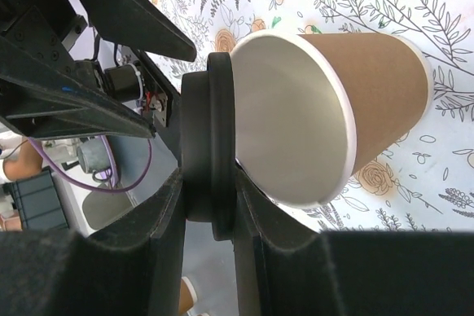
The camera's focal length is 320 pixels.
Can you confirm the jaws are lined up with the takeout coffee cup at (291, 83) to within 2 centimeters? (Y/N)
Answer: N
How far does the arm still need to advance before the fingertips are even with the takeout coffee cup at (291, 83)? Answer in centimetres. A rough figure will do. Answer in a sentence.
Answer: Looking down the gripper's axis, the fingertips are behind the takeout coffee cup at (291, 83) by 6 centimeters.
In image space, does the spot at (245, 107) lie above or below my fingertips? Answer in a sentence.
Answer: In the camera image, the spot at (245, 107) is above the fingertips.
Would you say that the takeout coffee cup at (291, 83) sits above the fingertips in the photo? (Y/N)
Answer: Y.
